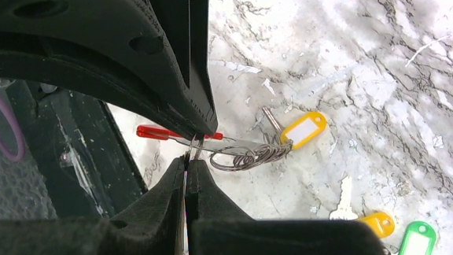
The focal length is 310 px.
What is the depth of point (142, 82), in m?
0.107
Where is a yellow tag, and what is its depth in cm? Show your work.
Position in the image: (310, 126)
Endpoints: (297, 121), (310, 140)
Apparent size = sqrt((310 - 297)^2 + (140 - 121)^2) = 23 px
True size: about 2.2 cm
Distance = focal length * true size / apparent size = 310 * 2.2 / 23 = 29.7 cm
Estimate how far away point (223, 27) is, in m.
0.334
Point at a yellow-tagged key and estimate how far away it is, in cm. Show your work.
Position in the image: (382, 224)
Endpoints: (370, 215), (392, 233)
Apparent size = sqrt((392 - 370)^2 + (233 - 215)^2) = 28 px
True size: about 2.4 cm
Distance = focal length * true size / apparent size = 310 * 2.4 / 28 = 26.6 cm
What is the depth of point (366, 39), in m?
0.288
